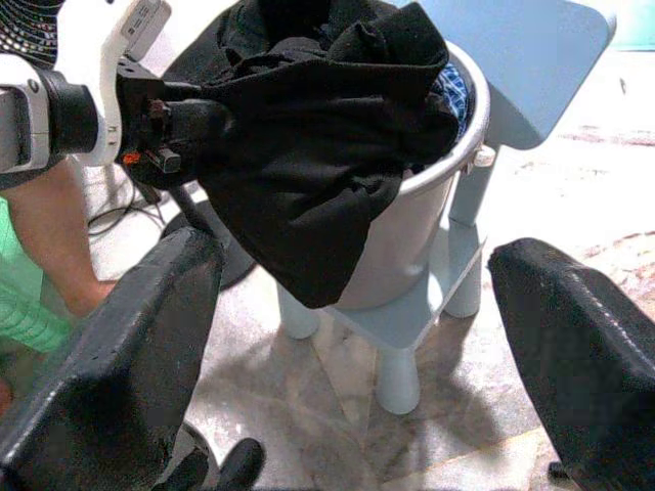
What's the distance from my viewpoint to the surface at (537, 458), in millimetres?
739

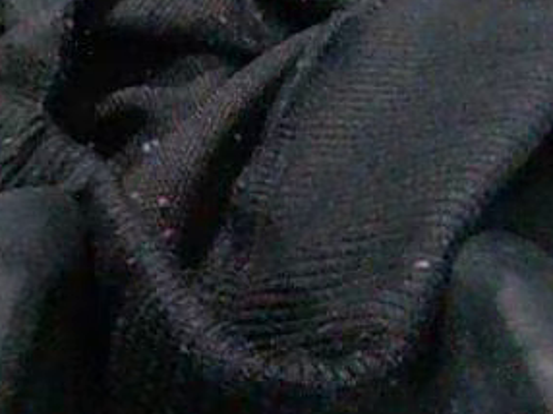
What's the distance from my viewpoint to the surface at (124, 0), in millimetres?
129

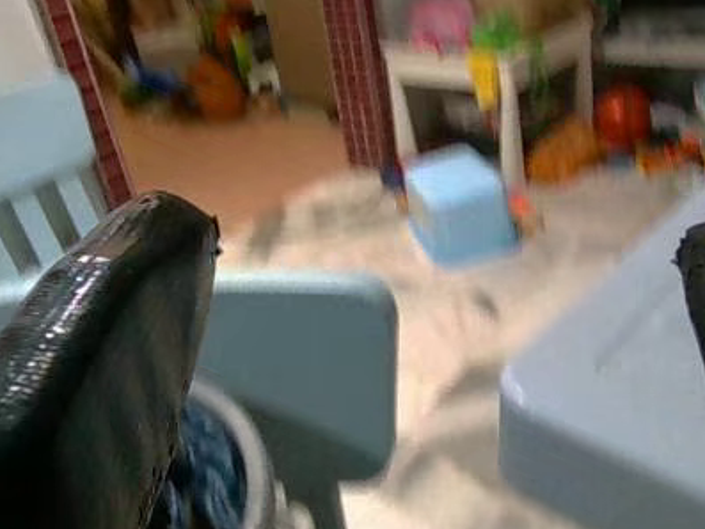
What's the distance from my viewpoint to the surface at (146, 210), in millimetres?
88

